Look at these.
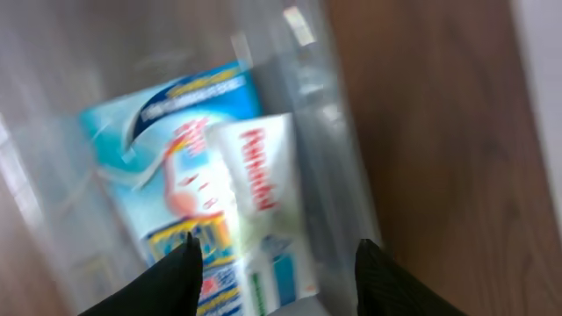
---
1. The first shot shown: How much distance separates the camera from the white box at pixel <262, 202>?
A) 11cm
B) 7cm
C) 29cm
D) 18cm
D) 18cm
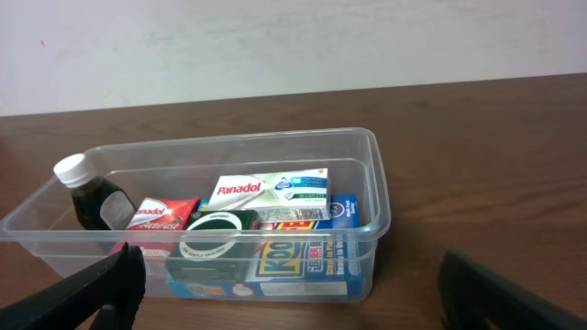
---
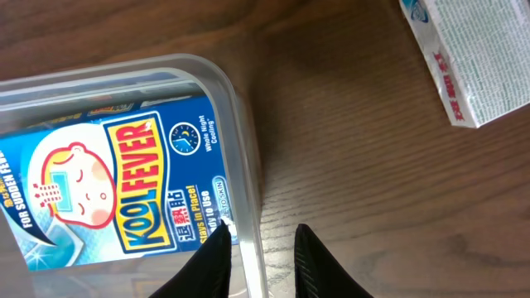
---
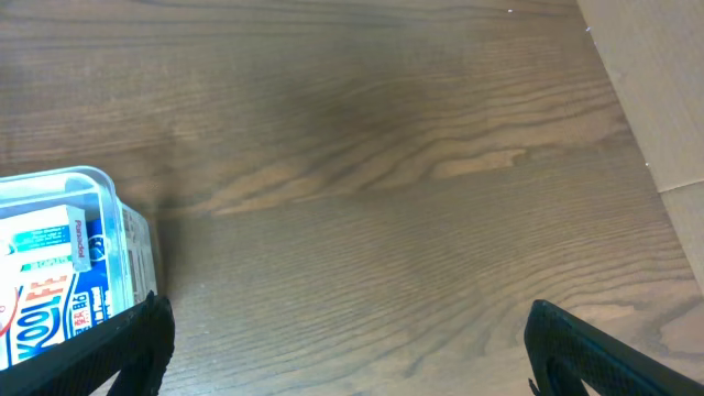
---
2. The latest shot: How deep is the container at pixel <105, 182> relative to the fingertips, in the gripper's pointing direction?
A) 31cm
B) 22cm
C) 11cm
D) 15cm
D) 15cm
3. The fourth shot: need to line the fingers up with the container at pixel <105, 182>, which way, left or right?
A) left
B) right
A) left
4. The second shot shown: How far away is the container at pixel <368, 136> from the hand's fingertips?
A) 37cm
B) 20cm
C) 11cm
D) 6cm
B) 20cm
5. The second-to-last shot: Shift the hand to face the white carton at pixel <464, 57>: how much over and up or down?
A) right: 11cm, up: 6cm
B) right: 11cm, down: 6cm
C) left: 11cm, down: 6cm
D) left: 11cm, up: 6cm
A) right: 11cm, up: 6cm
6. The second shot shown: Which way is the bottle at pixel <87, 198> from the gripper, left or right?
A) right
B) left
B) left
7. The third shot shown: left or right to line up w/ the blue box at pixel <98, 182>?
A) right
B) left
B) left
